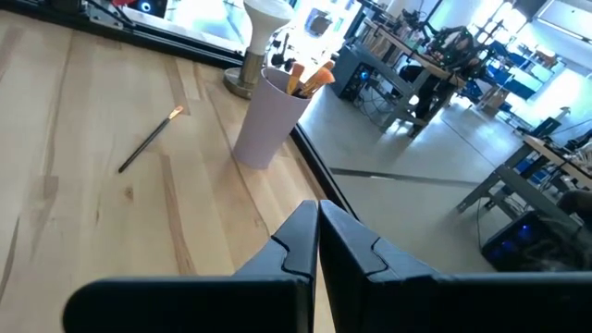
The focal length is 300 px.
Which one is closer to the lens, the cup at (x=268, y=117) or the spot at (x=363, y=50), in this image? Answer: cup at (x=268, y=117)
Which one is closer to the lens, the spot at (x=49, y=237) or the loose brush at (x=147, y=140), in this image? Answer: spot at (x=49, y=237)
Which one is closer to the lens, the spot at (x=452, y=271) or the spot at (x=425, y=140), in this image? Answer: spot at (x=452, y=271)
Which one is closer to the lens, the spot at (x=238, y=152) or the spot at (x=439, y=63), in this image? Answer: spot at (x=238, y=152)
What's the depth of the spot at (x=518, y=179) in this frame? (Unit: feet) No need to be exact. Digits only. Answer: 8
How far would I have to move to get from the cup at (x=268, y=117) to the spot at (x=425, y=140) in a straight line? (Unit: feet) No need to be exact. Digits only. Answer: 13
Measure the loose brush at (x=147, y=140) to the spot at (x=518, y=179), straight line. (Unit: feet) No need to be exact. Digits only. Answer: 9
